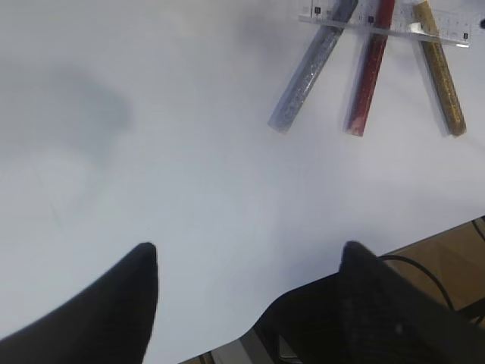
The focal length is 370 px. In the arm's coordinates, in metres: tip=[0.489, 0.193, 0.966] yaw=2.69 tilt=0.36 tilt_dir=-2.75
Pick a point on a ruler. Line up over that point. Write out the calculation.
Ruler: at (453, 26)
Where the gripper would land: (189, 183)
Offset right in the picture ≈ 0.254 m
Offset up in the picture ≈ 0.145 m
Picture right, in the arm's axes = (cos(yaw), sin(yaw)) = (cos(2.69), sin(2.69)) = (-0.900, 0.436)
Picture up, in the arm's axes = (-sin(yaw), cos(yaw)) = (-0.436, -0.900)
Move = offset right × picture right + offset up × picture up = 0.254 × (-0.900, 0.436) + 0.145 × (-0.436, -0.900) = (-0.292, -0.020) m
Goal = tip + move = (0.489, 0.193) + (-0.292, -0.020) = (0.197, 0.173) m
Length of the move = √((-0.292)² + (-0.020)²) = 0.293 m
Lined up before the move (within 0.02 m)? 0.293 ≥ 0.02, so no
